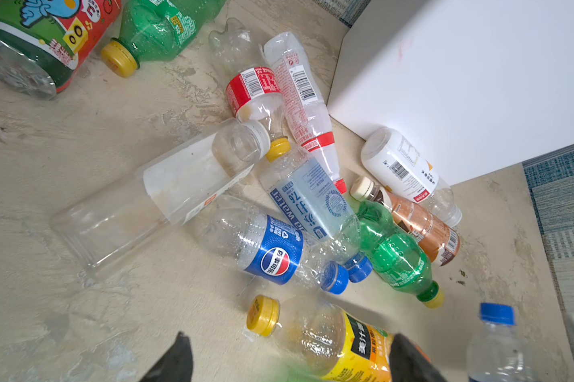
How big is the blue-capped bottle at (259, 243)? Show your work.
Real span ~ 16.1 cm
Edge pixels: (204, 213), (344, 290)
Span in the image = sqrt((344 - 204)**2 + (290 - 213)**2) = 160 px
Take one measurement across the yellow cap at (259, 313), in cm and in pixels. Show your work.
Real span ~ 2.8 cm
Edge pixels: (249, 309), (277, 321)
Span in the image = sqrt((277 - 249)**2 + (321 - 309)**2) = 30 px
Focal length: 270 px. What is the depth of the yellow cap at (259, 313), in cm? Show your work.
Depth = focal length * real span / span in the image = 270 * 2.8 / 30 = 25.2 cm
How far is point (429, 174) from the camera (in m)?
0.38
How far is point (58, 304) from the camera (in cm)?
20.4
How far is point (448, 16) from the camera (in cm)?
26.6
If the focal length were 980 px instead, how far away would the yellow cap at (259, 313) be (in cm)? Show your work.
Depth = focal length * real span / span in the image = 980 * 2.8 / 30 = 91.5 cm
